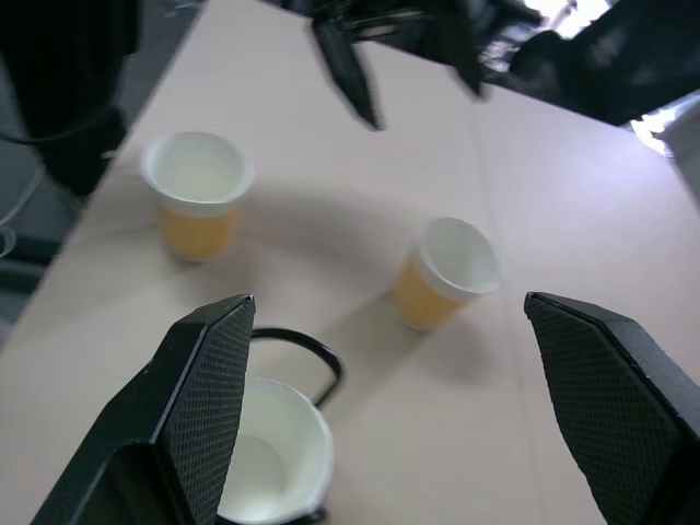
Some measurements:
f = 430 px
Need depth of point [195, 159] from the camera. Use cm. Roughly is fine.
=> 33
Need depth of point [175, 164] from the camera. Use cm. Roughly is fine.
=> 32
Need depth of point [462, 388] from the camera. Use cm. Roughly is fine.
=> 37
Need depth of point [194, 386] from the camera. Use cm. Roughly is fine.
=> 7
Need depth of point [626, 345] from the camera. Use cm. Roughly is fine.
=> 7
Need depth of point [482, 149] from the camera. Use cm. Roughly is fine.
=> 58
